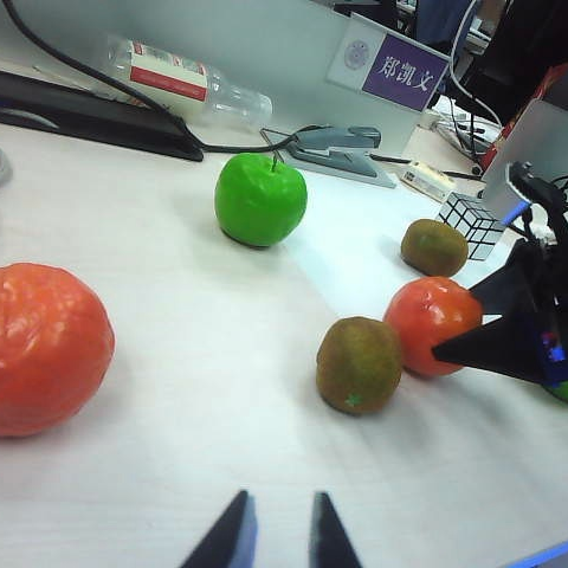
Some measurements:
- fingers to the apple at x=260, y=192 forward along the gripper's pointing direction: 13.9 inches.
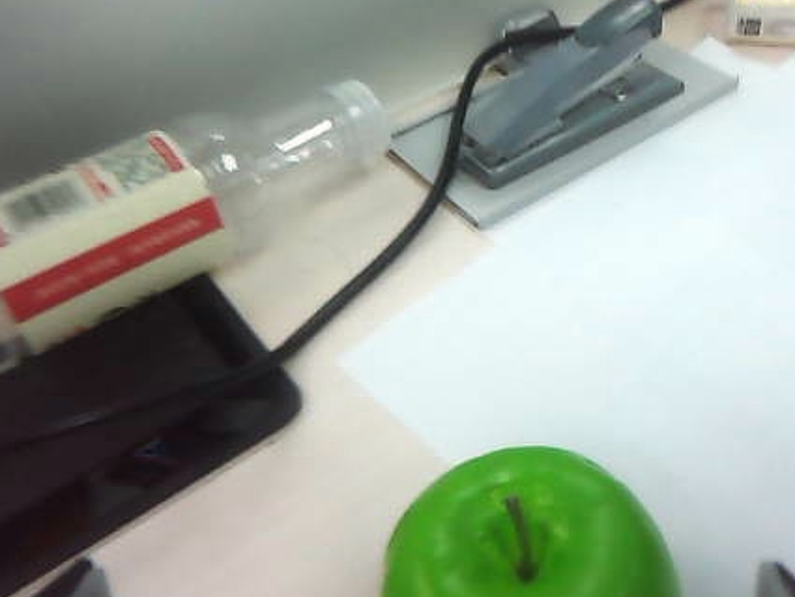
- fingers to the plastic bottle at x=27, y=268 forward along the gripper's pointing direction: 8.0 inches.
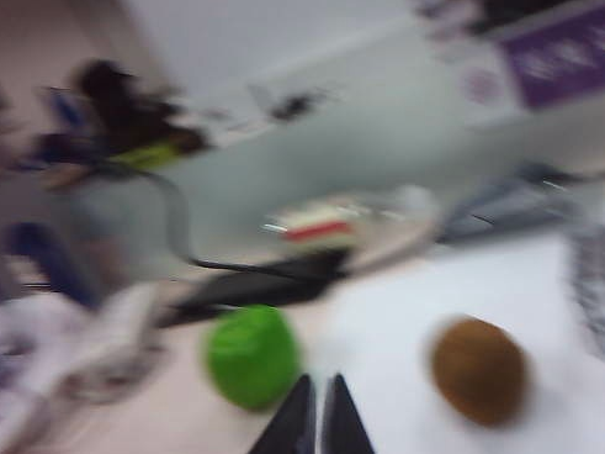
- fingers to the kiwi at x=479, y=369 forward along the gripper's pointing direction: 6.3 inches.
